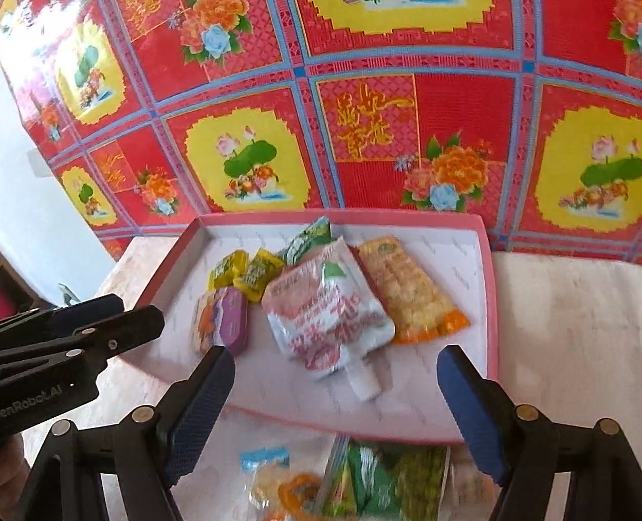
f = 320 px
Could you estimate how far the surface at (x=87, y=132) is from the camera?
From the viewpoint of this photo, the surface at (x=87, y=132) is 26.7 cm away.
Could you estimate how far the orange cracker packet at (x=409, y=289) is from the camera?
From the viewpoint of this photo, the orange cracker packet at (x=409, y=289) is 20.7 cm away.
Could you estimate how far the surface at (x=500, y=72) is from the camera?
From the viewpoint of this photo, the surface at (x=500, y=72) is 14.2 cm away.
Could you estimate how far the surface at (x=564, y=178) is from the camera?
From the viewpoint of this photo, the surface at (x=564, y=178) is 17.3 cm away.
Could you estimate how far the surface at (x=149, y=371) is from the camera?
From the viewpoint of this photo, the surface at (x=149, y=371) is 23.1 cm away.
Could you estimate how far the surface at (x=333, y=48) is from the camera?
From the viewpoint of this photo, the surface at (x=333, y=48) is 16.6 cm away.
